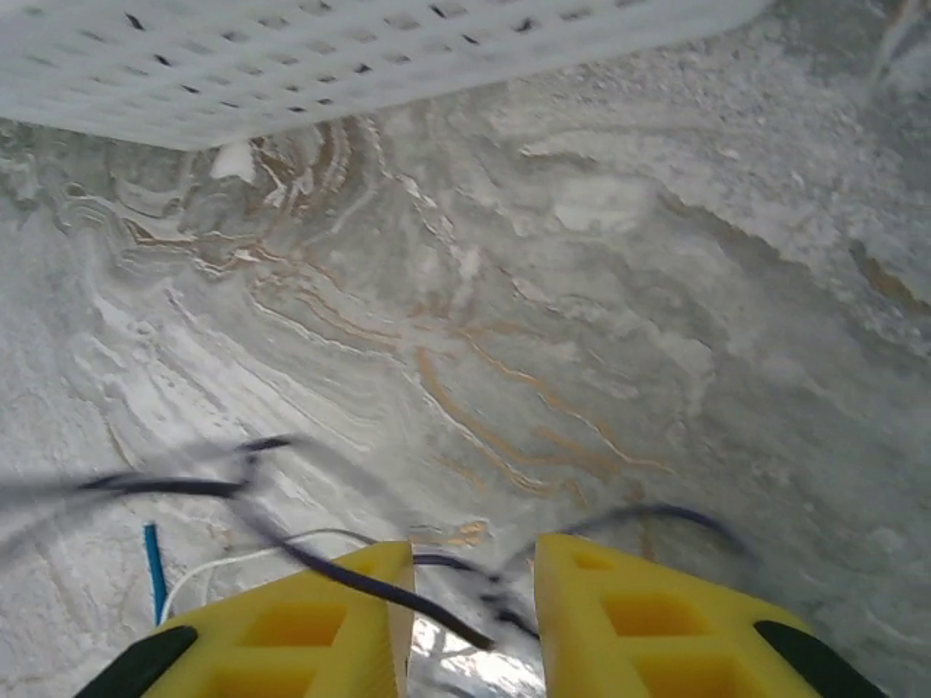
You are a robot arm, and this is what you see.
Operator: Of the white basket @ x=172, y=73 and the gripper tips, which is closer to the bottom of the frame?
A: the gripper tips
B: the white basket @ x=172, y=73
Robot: A
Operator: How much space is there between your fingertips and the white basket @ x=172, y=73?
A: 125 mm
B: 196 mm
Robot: A
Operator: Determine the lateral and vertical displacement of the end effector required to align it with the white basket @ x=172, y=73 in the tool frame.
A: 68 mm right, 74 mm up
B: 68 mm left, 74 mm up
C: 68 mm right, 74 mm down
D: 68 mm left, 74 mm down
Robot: B
